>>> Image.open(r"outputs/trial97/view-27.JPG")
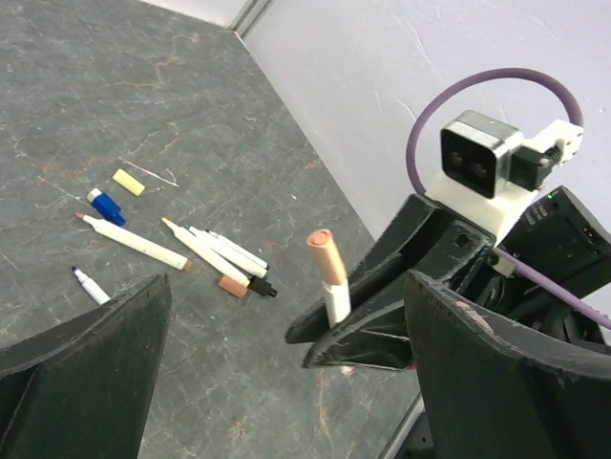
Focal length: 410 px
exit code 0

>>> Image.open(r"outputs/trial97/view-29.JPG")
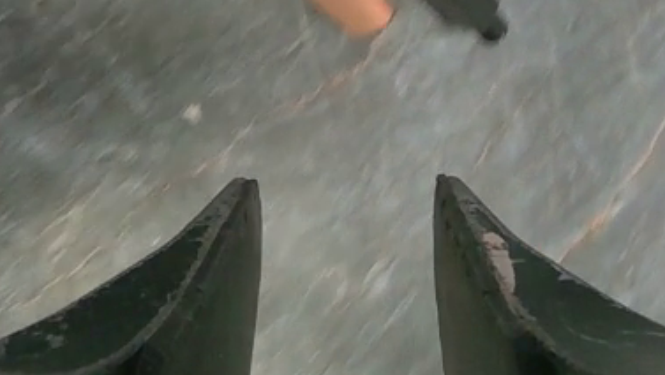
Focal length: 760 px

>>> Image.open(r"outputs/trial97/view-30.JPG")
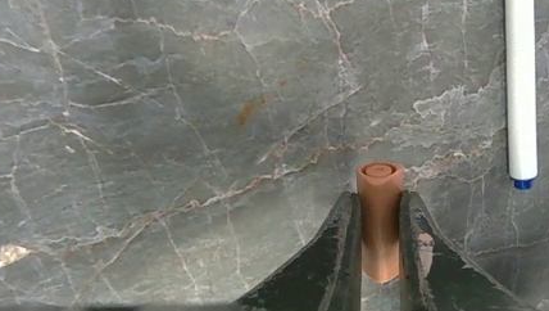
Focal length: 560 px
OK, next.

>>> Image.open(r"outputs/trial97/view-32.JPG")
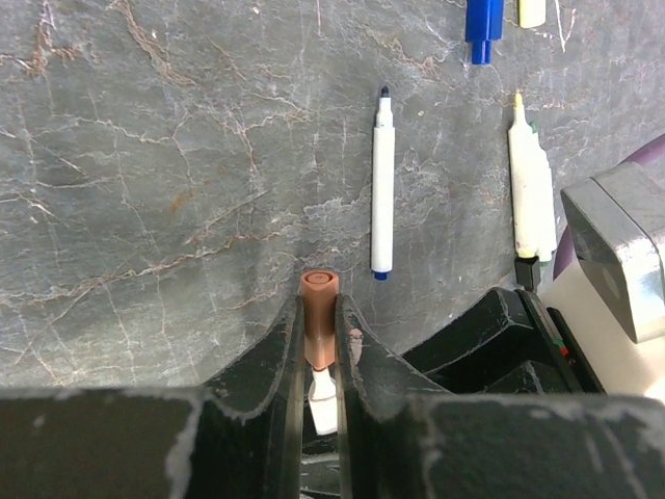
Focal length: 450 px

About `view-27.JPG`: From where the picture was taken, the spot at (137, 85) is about 51 cm away.
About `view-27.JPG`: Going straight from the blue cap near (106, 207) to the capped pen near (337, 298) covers 25 cm.
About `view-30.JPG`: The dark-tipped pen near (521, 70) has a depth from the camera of 17 cm.
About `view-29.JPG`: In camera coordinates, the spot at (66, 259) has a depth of 16 cm.
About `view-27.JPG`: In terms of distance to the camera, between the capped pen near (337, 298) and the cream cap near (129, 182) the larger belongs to the cream cap.
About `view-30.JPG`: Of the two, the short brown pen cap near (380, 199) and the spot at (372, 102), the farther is the spot at (372, 102).
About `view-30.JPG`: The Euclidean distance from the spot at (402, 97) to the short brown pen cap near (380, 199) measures 4 cm.
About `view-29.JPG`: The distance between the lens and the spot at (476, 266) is 10 cm.
